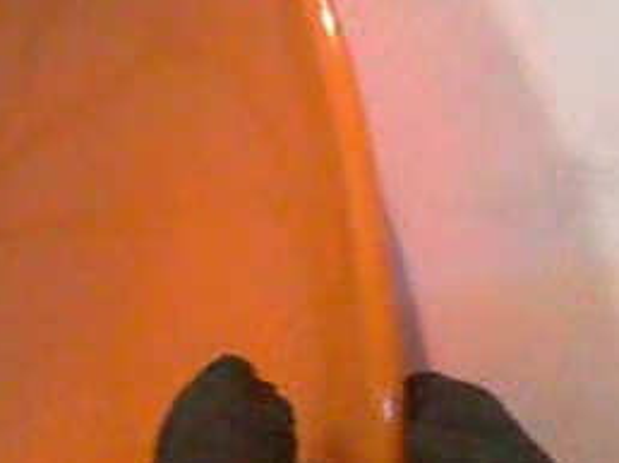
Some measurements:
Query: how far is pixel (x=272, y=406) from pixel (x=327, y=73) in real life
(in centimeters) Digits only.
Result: 4.3
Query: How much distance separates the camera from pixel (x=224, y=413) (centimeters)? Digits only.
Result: 8.4
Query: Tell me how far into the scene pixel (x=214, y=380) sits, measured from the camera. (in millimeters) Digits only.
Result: 94
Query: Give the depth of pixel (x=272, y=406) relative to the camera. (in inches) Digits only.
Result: 3.6
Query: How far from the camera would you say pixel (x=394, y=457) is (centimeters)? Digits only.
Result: 9.2
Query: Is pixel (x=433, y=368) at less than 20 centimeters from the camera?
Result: yes
